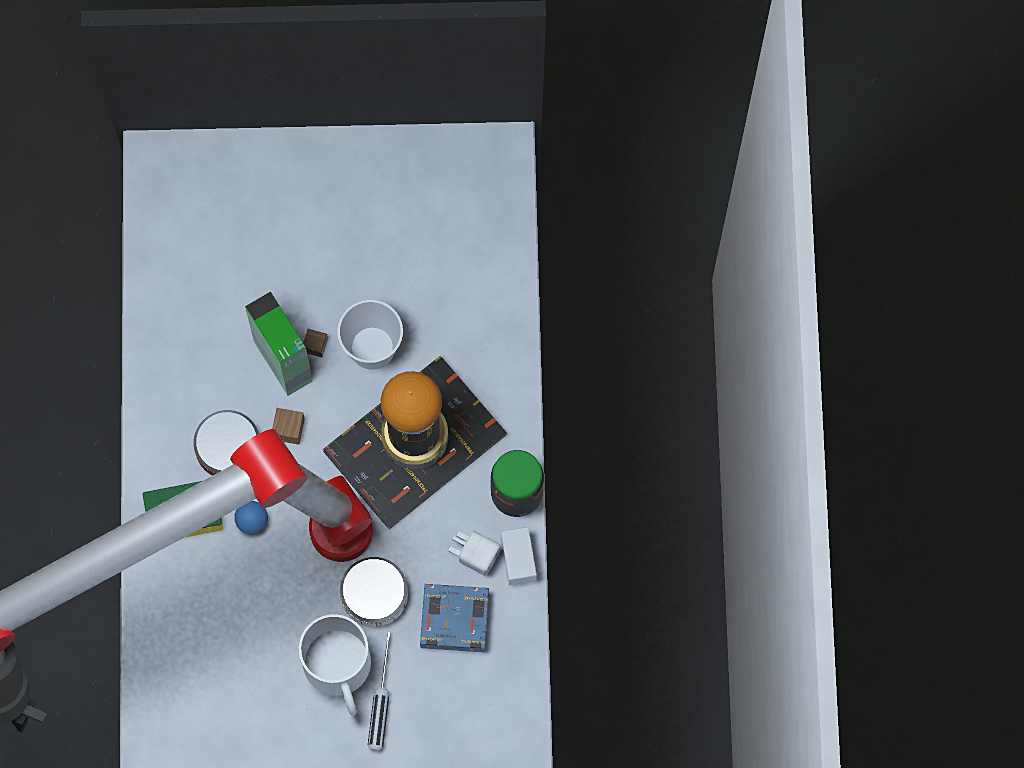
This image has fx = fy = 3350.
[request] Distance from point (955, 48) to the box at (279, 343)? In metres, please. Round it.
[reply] Approximately 1.6 m
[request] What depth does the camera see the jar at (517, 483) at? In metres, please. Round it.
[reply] Approximately 4.2 m
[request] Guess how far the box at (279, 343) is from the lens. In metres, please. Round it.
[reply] Approximately 4.2 m
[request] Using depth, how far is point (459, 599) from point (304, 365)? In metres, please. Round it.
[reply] Approximately 0.4 m
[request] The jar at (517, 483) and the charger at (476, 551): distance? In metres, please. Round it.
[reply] Approximately 0.1 m
